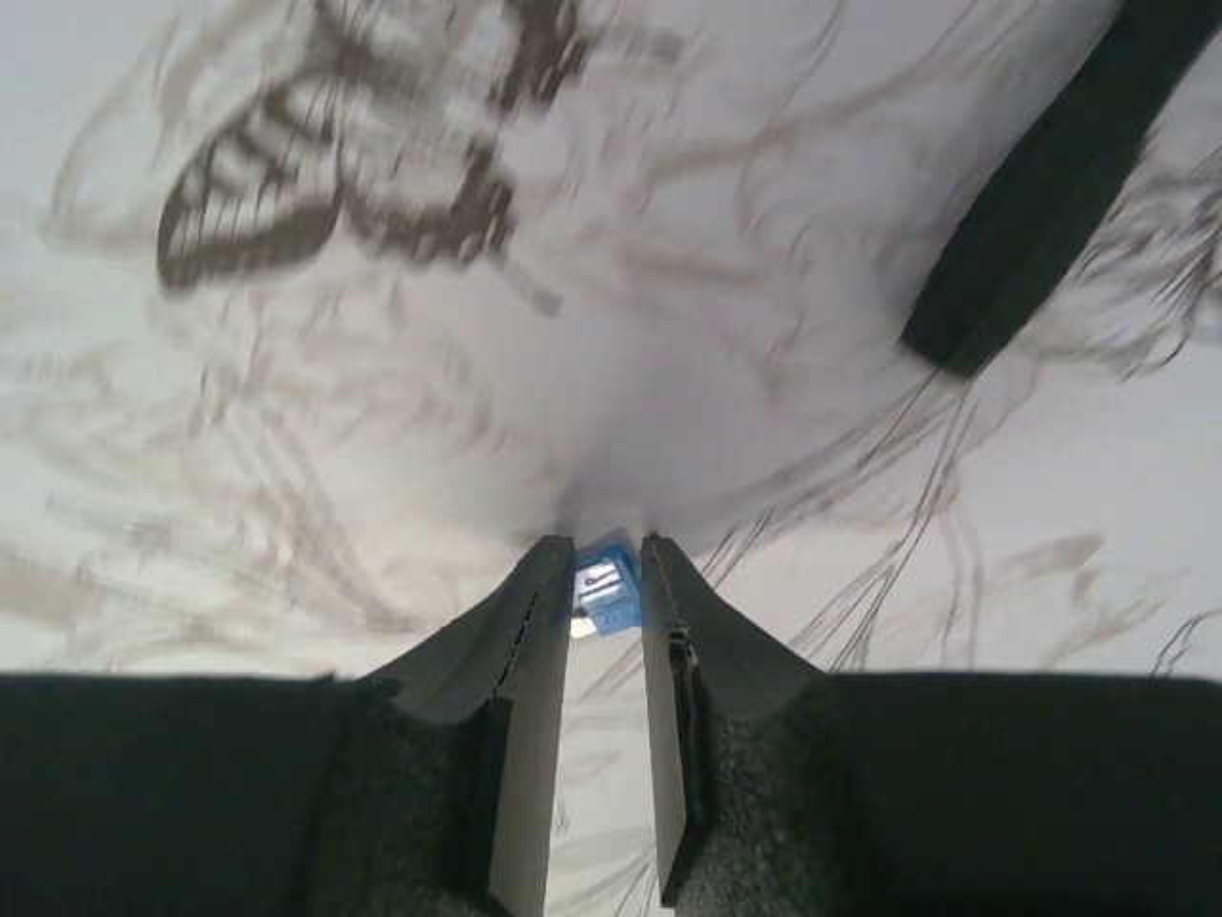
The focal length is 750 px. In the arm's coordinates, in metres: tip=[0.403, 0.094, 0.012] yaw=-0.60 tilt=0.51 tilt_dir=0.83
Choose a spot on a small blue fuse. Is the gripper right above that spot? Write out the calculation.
Small blue fuse: at (608, 577)
Spot straight below the gripper: (587, 547)
Gap right in the picture ≈ 0.004 m
Gap up in the picture ≈ -0.007 m
Picture right, in the arm's axes = (cos(yaw), sin(yaw)) = (cos(-0.60), sin(-0.60)) = (0.825, -0.565)
Picture up, in the arm's axes = (-sin(yaw), cos(yaw)) = (0.565, 0.825)
Move = gap right × picture right + gap up × picture up = 0.004 × (0.825, -0.565) + (-0.007) × (0.565, 0.825) = (-0.001, -0.008) m
Goal = tip + move = (0.403, 0.094) + (-0.001, -0.008) = (0.402, 0.086) m
Length of the move = √((-0.001)² + (-0.008)²) = 0.008 m
Lined up (within 0.02 m)? 0.008 < 0.02, so yes
